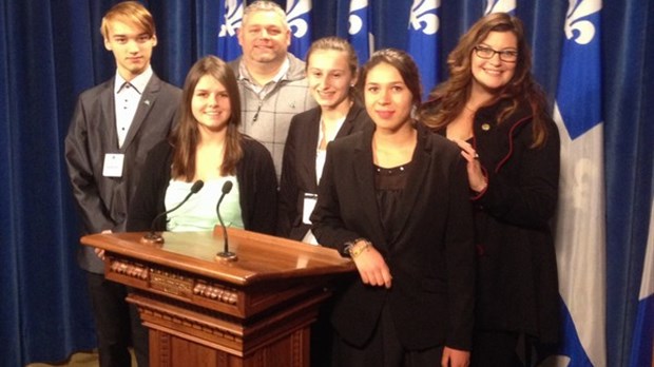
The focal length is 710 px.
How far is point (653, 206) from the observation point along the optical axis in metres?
2.63

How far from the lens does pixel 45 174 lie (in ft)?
12.2

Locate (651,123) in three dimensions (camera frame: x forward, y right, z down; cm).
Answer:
(274, 125, -23)

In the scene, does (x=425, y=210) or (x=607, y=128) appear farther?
(x=607, y=128)

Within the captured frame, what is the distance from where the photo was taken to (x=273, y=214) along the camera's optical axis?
2.54 meters

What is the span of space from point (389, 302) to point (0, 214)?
2.45m

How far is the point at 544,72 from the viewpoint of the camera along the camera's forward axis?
9.41 ft

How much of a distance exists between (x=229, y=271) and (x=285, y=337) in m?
0.38

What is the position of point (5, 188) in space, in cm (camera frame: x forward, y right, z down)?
(359, -162, 2)

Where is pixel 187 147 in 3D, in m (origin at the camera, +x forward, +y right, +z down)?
(2.42, -0.48, -0.12)

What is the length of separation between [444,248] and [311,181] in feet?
2.23

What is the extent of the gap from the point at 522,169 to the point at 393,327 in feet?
2.23

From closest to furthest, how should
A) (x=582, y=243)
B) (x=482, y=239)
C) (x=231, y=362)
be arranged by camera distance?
(x=231, y=362) → (x=482, y=239) → (x=582, y=243)

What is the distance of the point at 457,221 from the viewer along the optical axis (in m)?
2.00

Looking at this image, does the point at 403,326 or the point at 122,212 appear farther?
the point at 122,212

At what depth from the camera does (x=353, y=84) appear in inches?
103

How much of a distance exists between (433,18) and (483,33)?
0.76 metres

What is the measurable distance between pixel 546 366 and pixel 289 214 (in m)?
1.26

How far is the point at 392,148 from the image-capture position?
2057 millimetres

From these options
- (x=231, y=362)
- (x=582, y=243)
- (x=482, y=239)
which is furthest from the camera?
(x=582, y=243)

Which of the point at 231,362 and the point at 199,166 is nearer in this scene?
the point at 231,362

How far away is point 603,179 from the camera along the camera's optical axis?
9.09 ft

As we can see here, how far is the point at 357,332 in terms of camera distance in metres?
2.05
